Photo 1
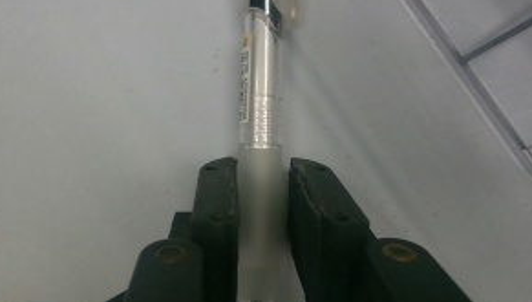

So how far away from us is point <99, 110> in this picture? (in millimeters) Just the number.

113

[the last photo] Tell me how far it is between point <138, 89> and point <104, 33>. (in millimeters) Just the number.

20

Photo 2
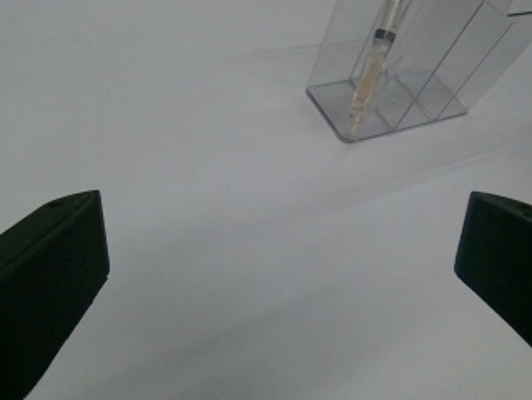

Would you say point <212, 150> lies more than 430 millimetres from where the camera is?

no

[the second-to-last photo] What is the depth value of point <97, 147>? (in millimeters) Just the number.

112

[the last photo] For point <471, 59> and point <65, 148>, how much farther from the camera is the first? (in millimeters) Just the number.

31

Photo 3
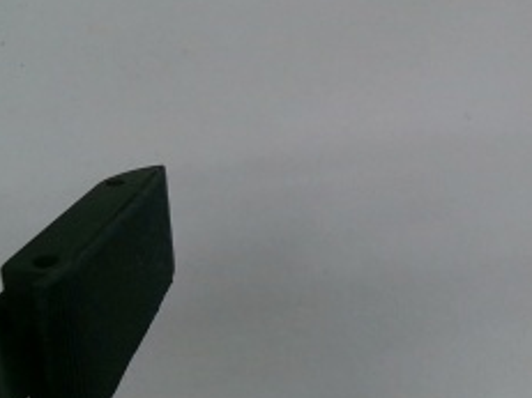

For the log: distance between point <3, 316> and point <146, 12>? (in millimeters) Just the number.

201

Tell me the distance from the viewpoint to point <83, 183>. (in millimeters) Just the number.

206

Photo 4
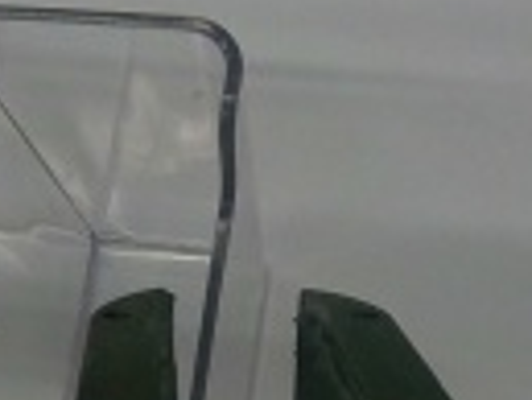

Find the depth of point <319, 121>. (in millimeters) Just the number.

233

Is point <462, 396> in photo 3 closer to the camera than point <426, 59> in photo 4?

yes

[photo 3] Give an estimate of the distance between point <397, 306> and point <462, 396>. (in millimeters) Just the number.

39

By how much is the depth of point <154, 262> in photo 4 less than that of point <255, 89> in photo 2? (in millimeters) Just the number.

38

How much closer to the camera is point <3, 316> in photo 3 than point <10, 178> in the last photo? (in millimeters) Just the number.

158

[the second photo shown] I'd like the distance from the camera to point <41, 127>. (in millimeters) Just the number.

206

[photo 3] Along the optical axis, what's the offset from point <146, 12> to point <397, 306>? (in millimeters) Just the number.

-55

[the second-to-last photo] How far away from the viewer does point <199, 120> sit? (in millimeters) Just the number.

220

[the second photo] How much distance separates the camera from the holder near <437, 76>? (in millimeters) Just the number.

236

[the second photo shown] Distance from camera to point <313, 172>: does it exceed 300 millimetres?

no

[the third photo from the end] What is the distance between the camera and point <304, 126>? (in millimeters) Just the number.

249

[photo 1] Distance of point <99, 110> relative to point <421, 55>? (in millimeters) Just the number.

95

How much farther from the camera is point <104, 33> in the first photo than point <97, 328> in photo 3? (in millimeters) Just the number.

38

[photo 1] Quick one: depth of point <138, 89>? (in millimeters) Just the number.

115

